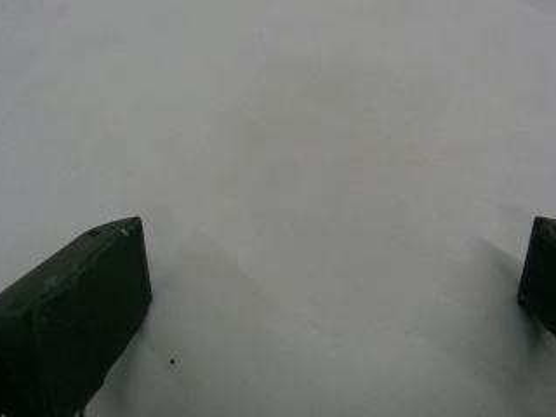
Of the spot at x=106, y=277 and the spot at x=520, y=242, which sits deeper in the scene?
The spot at x=520, y=242
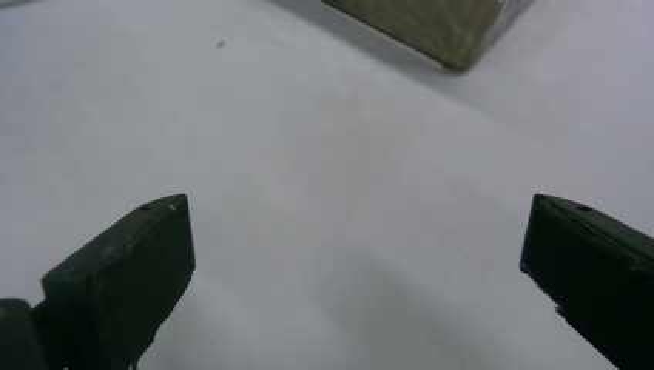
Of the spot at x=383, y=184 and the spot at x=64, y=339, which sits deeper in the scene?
The spot at x=383, y=184
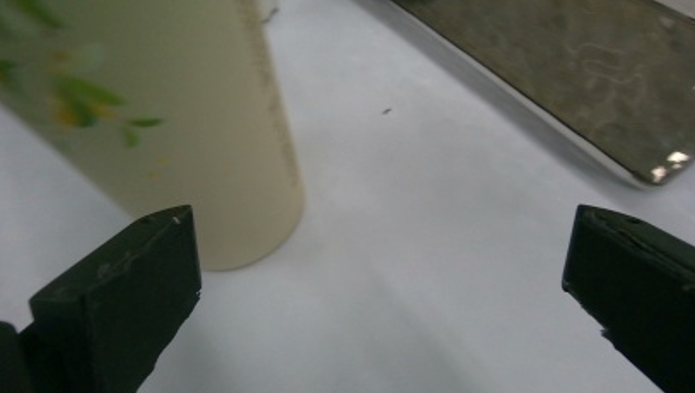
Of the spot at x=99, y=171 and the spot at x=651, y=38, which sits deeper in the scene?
The spot at x=651, y=38
